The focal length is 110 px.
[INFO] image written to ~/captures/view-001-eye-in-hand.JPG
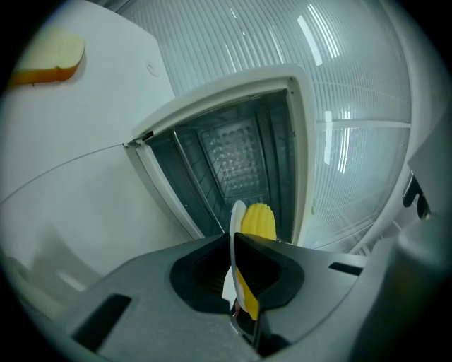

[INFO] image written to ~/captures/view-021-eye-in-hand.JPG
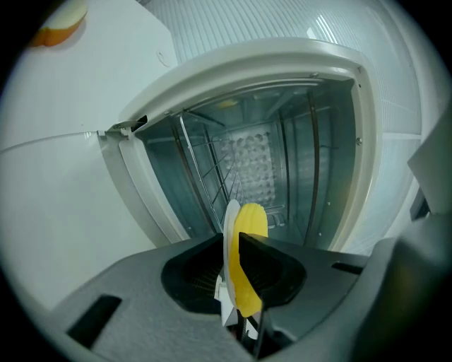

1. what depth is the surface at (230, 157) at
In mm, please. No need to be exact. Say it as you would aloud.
Three hundred eighteen millimetres
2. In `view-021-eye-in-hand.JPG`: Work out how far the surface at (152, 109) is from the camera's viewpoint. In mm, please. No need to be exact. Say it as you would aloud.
Seventy-nine millimetres
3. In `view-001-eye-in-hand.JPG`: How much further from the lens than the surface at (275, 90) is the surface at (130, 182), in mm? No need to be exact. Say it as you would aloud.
Forty-seven millimetres
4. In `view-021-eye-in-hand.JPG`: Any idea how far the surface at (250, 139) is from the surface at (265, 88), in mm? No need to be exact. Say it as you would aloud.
Two hundred eighteen millimetres
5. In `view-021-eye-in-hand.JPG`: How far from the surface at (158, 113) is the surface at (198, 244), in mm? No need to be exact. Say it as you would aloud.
One hundred twenty-four millimetres
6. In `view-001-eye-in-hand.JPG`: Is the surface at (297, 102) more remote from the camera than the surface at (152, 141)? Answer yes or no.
No
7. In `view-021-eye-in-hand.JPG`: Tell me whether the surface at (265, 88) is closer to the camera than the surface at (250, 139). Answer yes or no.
Yes
